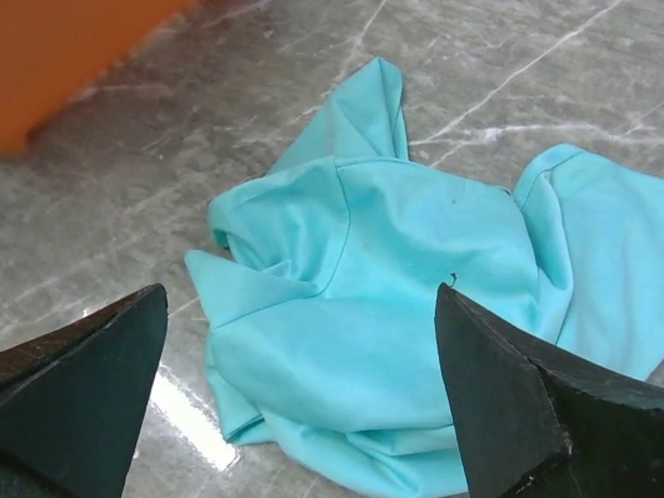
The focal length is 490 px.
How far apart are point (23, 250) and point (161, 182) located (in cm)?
13.7

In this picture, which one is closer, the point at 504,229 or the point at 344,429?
the point at 344,429

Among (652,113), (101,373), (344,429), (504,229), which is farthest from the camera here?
(652,113)

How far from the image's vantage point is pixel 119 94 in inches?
18.41

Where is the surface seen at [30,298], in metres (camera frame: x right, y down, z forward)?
(-0.253, 0.041, 0.402)

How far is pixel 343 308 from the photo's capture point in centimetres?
31.9

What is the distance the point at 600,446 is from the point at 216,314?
0.876ft

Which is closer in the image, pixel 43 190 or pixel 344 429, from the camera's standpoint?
pixel 344 429

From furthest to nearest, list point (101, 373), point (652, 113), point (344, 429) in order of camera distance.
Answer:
point (652, 113) > point (344, 429) > point (101, 373)

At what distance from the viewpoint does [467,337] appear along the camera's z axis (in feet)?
0.392

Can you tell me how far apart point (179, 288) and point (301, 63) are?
23.2cm

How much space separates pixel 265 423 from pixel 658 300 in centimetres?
26.9

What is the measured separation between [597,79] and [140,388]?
0.422m

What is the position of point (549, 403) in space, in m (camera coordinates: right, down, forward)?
(0.034, 0.024, 0.078)

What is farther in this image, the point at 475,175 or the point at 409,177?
the point at 475,175

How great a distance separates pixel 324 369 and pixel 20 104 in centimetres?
34.2

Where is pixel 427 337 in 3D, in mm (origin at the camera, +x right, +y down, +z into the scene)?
(58, 54, 305)

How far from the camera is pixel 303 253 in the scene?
0.351 m

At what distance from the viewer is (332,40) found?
1.490ft

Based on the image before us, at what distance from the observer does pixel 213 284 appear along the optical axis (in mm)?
315

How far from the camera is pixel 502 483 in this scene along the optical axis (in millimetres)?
98

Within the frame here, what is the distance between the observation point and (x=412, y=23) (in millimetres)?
449

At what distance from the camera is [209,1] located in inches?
19.48
